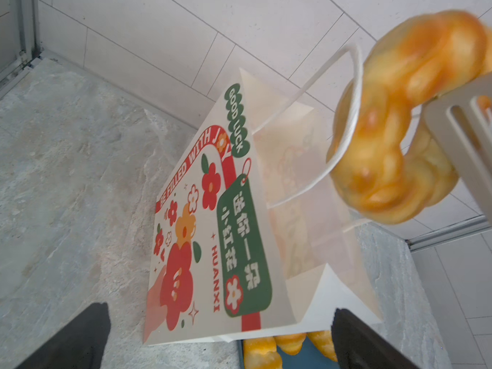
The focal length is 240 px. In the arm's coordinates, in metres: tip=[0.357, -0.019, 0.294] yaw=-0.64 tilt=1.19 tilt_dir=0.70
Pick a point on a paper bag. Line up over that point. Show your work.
Paper bag: at (253, 271)
Going straight down, the gripper lands at: (99, 360)
Offset right in the picture ≈ 0.053 m
Offset up in the picture ≈ 0.037 m
Picture right, in the arm's axes = (cos(yaw), sin(yaw)) = (cos(-0.64), sin(-0.64)) = (0.802, -0.597)
Picture up, in the arm's axes = (-sin(yaw), cos(yaw)) = (0.597, 0.802)
Move = offset right × picture right + offset up × picture up = 0.053 × (0.802, -0.597) + 0.037 × (0.597, 0.802) = (0.065, -0.002) m
New position = tip + move = (0.357, -0.019) + (0.065, -0.002) = (0.422, -0.021) m
Length of the move = √(0.065² + (-0.002)²) = 0.065 m
Lined up already (within 0.02 m)? 0.065 ≥ 0.02, so no
